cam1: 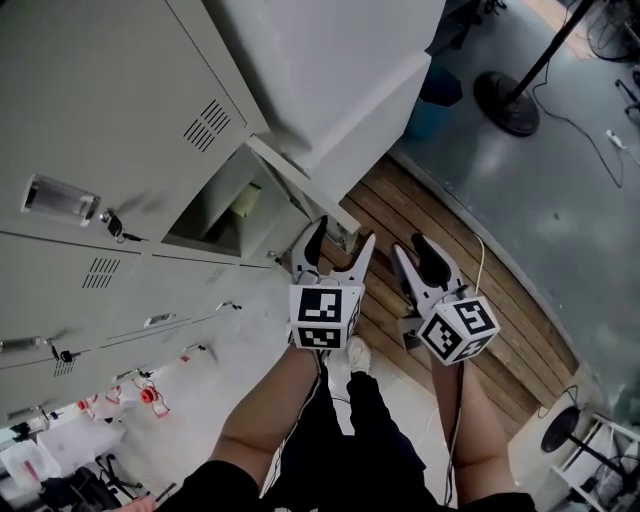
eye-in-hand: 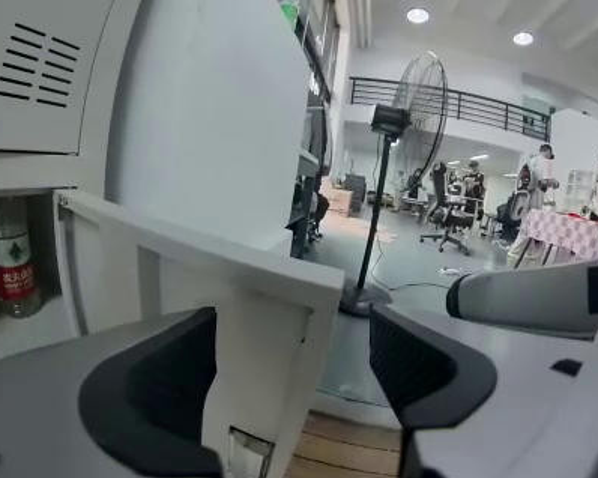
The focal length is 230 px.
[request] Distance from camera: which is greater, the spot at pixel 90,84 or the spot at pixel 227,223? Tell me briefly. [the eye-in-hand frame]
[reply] The spot at pixel 227,223.
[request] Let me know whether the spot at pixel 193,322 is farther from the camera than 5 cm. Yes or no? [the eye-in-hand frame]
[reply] yes
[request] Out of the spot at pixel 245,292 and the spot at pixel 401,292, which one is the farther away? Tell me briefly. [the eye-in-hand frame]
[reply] The spot at pixel 401,292 is further.
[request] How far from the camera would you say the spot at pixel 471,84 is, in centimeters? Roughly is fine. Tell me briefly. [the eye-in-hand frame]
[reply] Maybe 412 cm.
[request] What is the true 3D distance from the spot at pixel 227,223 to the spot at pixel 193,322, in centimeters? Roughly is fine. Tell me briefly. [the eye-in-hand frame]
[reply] Best guess: 27 cm.
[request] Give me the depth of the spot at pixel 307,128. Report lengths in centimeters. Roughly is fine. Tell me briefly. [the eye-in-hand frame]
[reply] The spot at pixel 307,128 sits about 170 cm away.
